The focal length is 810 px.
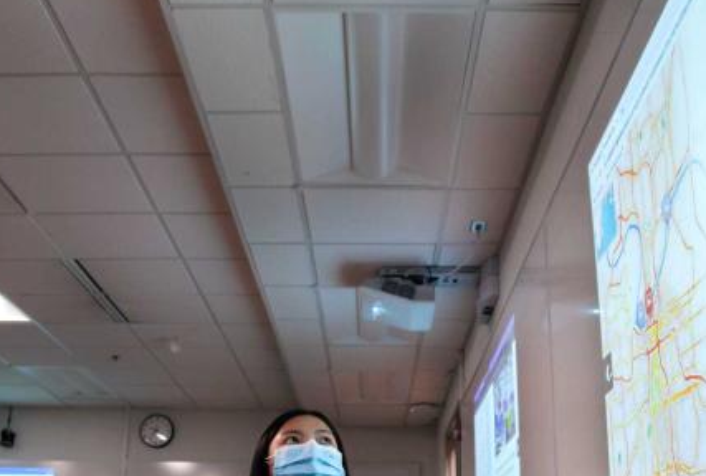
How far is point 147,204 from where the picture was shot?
3.89m

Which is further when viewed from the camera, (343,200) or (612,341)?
(343,200)

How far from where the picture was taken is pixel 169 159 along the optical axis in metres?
3.54

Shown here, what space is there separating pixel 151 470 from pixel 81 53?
538 cm

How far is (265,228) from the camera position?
3887 millimetres

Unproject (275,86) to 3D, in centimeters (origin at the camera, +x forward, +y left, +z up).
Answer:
(292, 27, 52)

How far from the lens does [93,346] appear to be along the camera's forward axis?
5.89m

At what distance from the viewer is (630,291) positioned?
175 centimetres

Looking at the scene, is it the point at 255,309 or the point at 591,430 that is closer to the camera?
the point at 591,430

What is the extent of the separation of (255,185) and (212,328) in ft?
7.30

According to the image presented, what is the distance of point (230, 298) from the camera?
500 centimetres

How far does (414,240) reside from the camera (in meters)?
3.98

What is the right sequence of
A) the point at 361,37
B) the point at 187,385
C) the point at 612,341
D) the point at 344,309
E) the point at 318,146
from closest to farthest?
the point at 612,341
the point at 361,37
the point at 318,146
the point at 344,309
the point at 187,385

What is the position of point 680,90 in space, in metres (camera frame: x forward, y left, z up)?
(1.51, -0.62, 0.28)

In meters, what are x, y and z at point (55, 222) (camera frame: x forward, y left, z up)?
(4.08, 1.45, 0.07)

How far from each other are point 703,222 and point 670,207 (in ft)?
0.54

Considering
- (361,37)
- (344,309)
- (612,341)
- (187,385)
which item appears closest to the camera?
(612,341)

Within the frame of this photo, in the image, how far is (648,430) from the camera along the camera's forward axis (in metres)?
1.58

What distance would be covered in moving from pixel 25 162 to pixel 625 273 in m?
2.69

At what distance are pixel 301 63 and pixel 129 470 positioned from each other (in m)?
5.71

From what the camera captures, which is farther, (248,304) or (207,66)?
(248,304)

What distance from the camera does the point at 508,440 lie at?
3.55m

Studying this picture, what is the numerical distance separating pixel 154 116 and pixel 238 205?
1.98 feet
